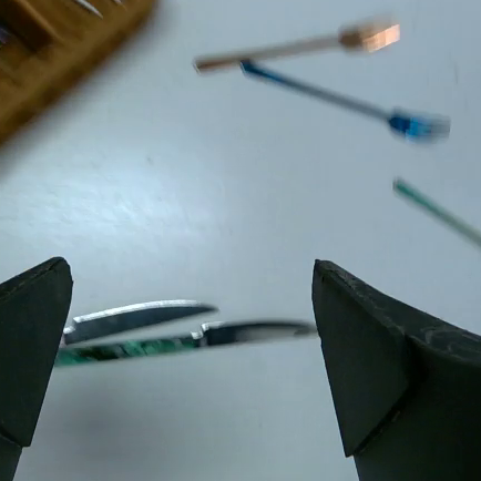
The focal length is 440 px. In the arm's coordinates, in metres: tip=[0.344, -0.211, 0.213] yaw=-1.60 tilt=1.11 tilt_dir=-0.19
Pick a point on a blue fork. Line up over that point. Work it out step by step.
Blue fork: pixel (419, 129)
Spot straight below the gripper: (124, 290)
Error right in the image ≈ 0.287 m
Error up in the image ≈ 0.163 m
Image right, in the arm's axes = (cos(yaw), sin(yaw)) = (cos(-1.60), sin(-1.60)) = (-0.029, -1.000)
Image up, in the arm's axes = (-sin(yaw), cos(yaw)) = (1.000, -0.029)
Move = error right · image right + error up · image up = 0.287 · (-0.029, -1.000) + 0.163 · (1.000, -0.029) = (0.155, -0.292) m
Goal = tip + move = (0.344, -0.211) + (0.155, -0.292) = (0.499, -0.503) m
Length of the move = √(0.155² + (-0.292)²) = 0.331 m
Lined up before moving (within 0.02 m)? 0.331 ≥ 0.02, so no
